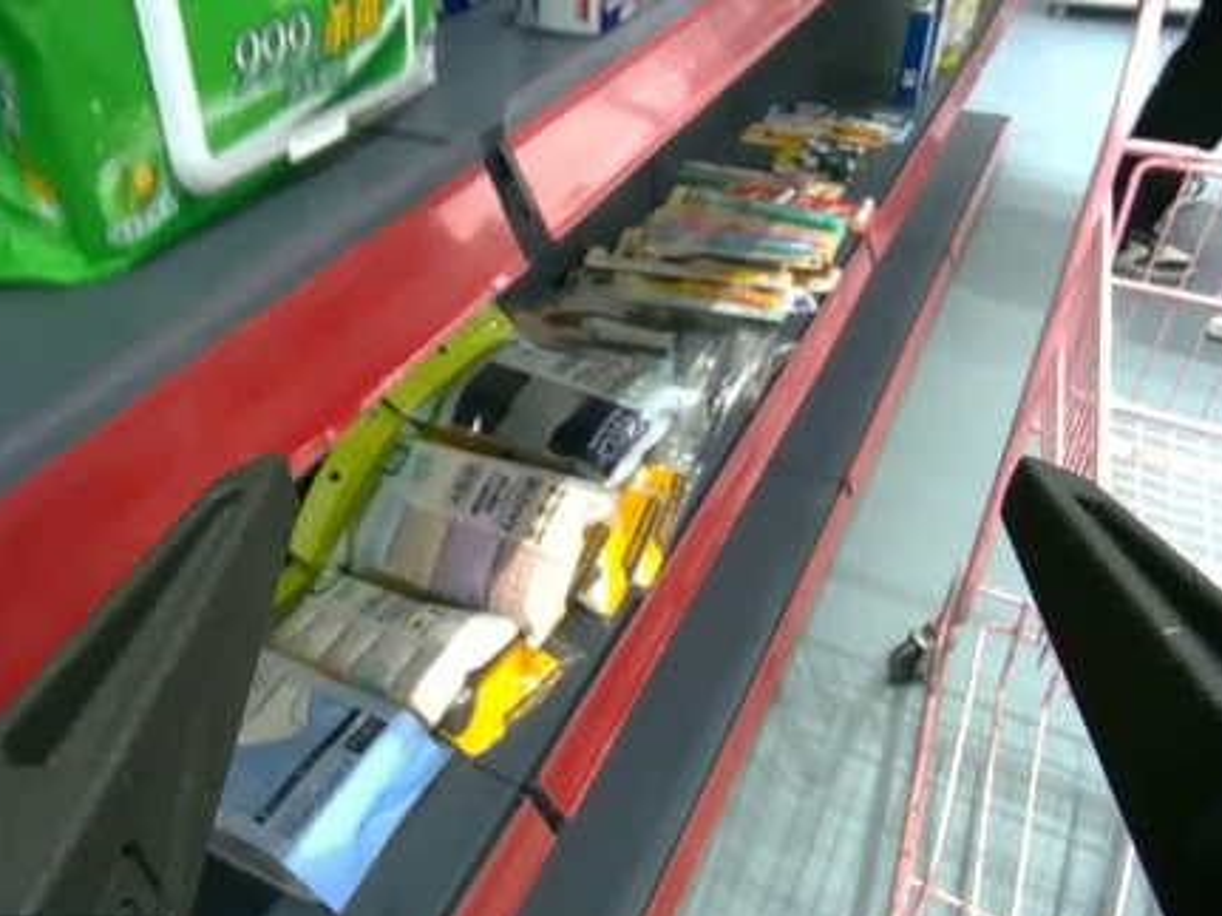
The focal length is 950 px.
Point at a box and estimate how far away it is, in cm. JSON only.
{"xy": [338, 755], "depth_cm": 58.6}
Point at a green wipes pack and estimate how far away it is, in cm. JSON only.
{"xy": [92, 117], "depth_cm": 24.4}
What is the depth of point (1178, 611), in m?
0.105
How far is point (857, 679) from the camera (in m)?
1.271
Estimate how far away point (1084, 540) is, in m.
0.115
